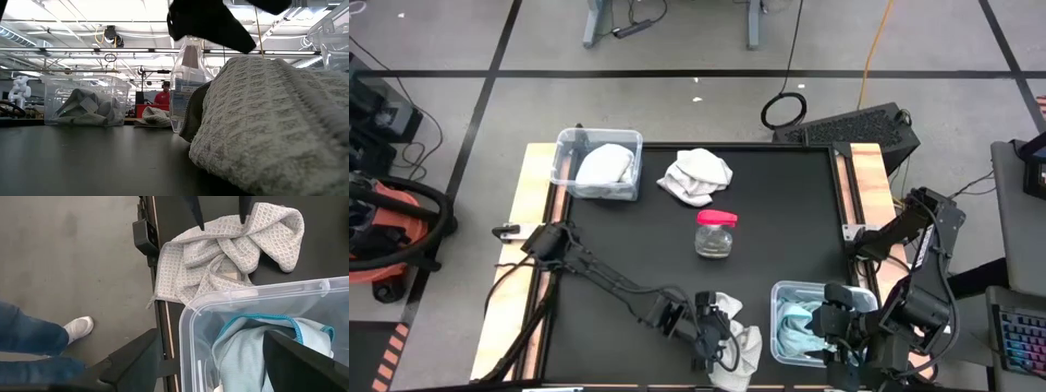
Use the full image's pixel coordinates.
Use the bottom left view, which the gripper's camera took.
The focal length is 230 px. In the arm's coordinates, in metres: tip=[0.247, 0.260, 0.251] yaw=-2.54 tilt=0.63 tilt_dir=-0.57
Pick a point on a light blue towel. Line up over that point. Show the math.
Light blue towel: pixel (248, 360)
Where the gripper would land: (241, 344)
Error right in the picture ≈ 0.007 m
Error up in the picture ≈ -0.018 m
Picture right, in the arm's axes = (cos(yaw), sin(yaw)) = (cos(-2.54), sin(-2.54)) = (-0.824, -0.566)
Picture up, in the arm's axes = (-sin(yaw), cos(yaw)) = (0.566, -0.824)
Move = error right × picture right + error up × picture up = 0.007 × (-0.824, -0.566) + (-0.018) × (0.566, -0.824) = (-0.016, 0.011) m
New position = tip + move = (0.247, 0.260) + (-0.016, 0.011) = (0.231, 0.271) m
Distance to move = √((-0.016)² + 0.011²) = 0.019 m
Lined up already (within 0.02 m)? 0.019 < 0.02, so yes
